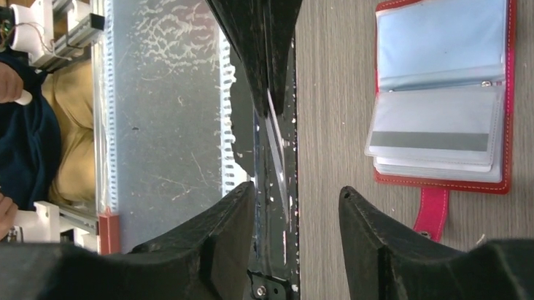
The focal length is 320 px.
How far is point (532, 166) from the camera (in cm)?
21.4
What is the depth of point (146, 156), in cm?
54.8
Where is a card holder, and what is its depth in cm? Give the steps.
Position in the image: (440, 146)
Opposite edges: (376, 80), (513, 84)
Size in the image = √((513 − 376)² + (84 − 80)²) = 137 px
Actual size ≈ 10.0 cm
Depth = focal length × actual size / size in the image = 320 × 10.0 / 137 = 23.4 cm
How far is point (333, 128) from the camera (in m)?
0.31
